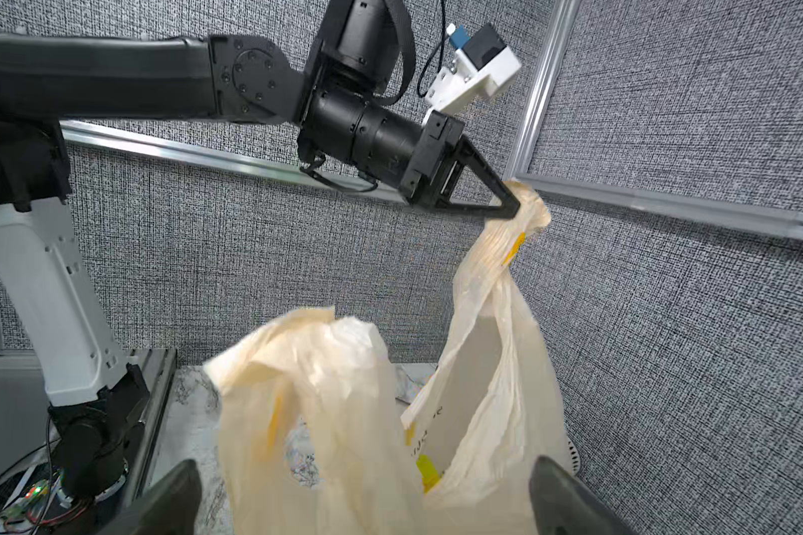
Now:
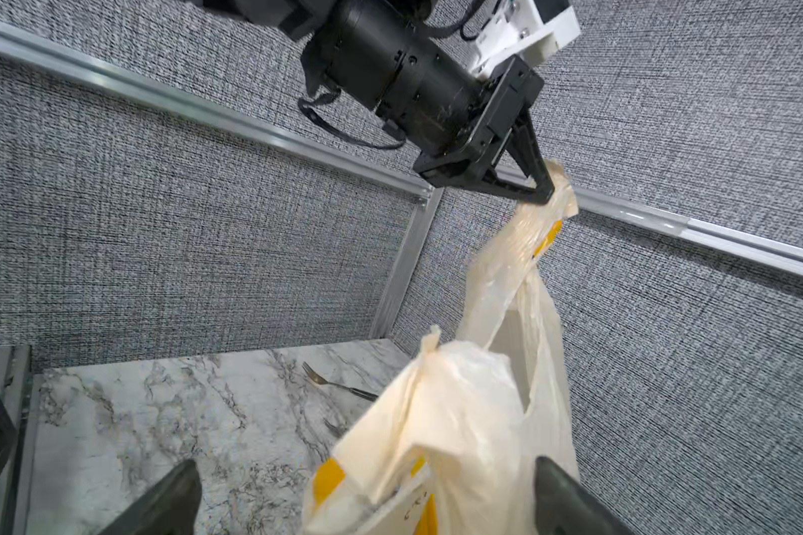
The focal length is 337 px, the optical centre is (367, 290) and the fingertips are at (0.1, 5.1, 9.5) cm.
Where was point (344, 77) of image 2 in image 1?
[324, 147]
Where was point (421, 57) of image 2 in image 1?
[370, 125]
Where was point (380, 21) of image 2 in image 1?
[339, 105]
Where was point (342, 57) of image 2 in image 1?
[318, 135]
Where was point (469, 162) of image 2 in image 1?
[410, 197]
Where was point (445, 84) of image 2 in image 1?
[392, 140]
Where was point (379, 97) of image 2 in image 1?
[349, 157]
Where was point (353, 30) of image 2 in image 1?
[321, 115]
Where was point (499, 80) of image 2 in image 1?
[422, 132]
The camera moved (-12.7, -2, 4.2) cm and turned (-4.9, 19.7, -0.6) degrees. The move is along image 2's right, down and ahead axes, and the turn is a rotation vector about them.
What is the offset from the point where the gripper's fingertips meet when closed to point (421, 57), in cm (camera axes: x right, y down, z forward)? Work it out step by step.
In image 1: (370, 125)
Lens distortion: small
Without the rotation = (370, 125) rotated by (4.9, -19.7, 0.6) degrees = (249, 75)
Parallax in x = 249 - 421 = -172 px
Pixels from centre = 249 - 367 = -118 px
Depth = (focal length · move right - pixels from centre · move ahead) / parallax = (337 · (-12.7) - (-118) · 4.2) / (-172) = (-4279.9 - (-495.6)) / (-172) = -3784.3 / (-172) = 22.0 cm
Right of the camera ≈ 3.5 cm
Down from the camera ≈ -14.2 cm
From the fingertips = (right, down, depth) - fingertips = (3.5, -14.2, 22.0) - (0.1, 5.1, 9.5) = (3.4, -19.3, 12.5) cm
Between the fingers? no
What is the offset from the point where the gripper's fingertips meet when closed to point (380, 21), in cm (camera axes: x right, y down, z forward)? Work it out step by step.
In image 1: (339, 105)
Lens distortion: small
Without the rotation = (339, 105) rotated by (4.9, -19.7, 0.6) degrees = (211, 44)
Parallax in x = 211 - 380 = -169 px
Pixels from centre = 211 - 367 = -156 px
Depth = (focal length · move right - pixels from centre · move ahead) / parallax = (337 · (-12.7) - (-156) · 4.2) / (-169) = (-4279.9 - (-655.2)) / (-169) = -3624.7 / (-169) = 21.4 cm
Right of the camera ≈ 0.8 cm
Down from the camera ≈ -15.9 cm
From the fingertips = (right, down, depth) - fingertips = (0.8, -15.9, 21.4) - (0.1, 5.1, 9.5) = (0.7, -21.0, 11.9) cm
Between the fingers? no
